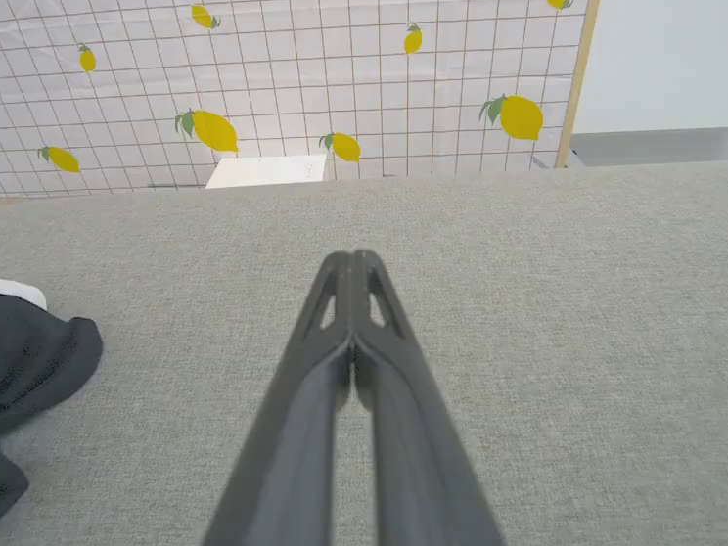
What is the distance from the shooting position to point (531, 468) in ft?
0.746

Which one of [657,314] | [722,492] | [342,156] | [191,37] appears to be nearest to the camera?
[722,492]

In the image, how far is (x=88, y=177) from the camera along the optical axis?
95.0 centimetres

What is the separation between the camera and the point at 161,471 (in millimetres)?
233

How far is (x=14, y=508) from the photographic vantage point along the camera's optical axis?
0.223m

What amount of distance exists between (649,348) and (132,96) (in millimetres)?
887

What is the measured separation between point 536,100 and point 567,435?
0.746 metres

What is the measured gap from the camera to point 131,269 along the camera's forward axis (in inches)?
13.74

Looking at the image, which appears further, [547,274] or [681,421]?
[547,274]

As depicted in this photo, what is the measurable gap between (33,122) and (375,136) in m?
0.660

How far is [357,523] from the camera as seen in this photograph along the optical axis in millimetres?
214

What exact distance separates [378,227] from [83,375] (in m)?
0.220

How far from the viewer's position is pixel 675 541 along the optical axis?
203mm

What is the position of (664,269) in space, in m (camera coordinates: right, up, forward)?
(0.192, 0.003, 0.320)

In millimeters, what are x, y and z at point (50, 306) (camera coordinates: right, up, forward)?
(-219, -24, 325)

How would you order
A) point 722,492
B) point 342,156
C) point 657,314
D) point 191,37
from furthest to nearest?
point 342,156, point 191,37, point 657,314, point 722,492

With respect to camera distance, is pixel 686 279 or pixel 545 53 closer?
pixel 686 279

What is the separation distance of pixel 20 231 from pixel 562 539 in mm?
458

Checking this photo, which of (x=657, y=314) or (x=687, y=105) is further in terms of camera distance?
(x=687, y=105)

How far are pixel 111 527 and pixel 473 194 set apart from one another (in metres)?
0.328

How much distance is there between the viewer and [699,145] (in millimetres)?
1074

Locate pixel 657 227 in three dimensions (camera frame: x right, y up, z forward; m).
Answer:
(0.210, 0.033, 0.356)

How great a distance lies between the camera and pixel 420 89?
2.735ft
